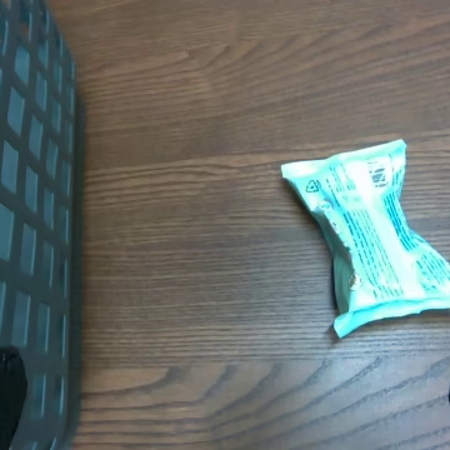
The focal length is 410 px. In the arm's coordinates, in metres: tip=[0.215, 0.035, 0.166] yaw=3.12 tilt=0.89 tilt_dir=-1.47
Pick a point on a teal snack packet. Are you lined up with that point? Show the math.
Teal snack packet: at (376, 231)
Spot straight below the gripper: (268, 394)
Gap right in the picture ~ 0.072 m
Gap up in the picture ~ 0.093 m
Picture right, in the arm's axes = (cos(yaw), sin(yaw)) = (cos(3.12), sin(3.12)) = (-1.000, 0.022)
Picture up, in the arm's axes = (-sin(yaw), cos(yaw)) = (-0.022, -1.000)
Move = gap right * picture right + gap up * picture up = 0.072 * (-1.000, 0.022) + 0.093 * (-0.022, -1.000) = (-0.074, -0.091) m
Target = tip + move = (0.215, 0.035) + (-0.074, -0.091) = (0.141, -0.056) m
Length of the move = sqrt((-0.074)**2 + (-0.091)**2) = 0.117 m
Lined up (within 0.02 m)? 0.117 >= 0.02, so no
